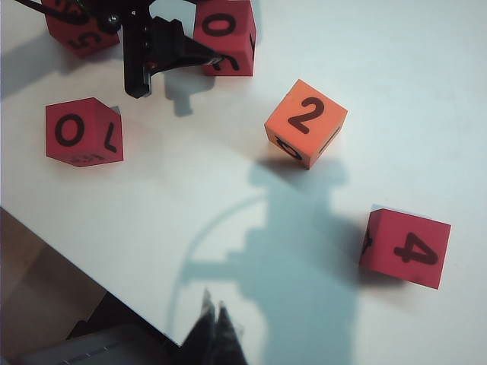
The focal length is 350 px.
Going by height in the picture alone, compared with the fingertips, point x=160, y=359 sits lower.
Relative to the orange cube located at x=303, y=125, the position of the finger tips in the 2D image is lower.
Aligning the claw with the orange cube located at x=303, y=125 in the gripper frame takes 5.1 centimetres to the right and 3.0 centimetres down.
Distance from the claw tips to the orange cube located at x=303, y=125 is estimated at 22.1 centimetres.
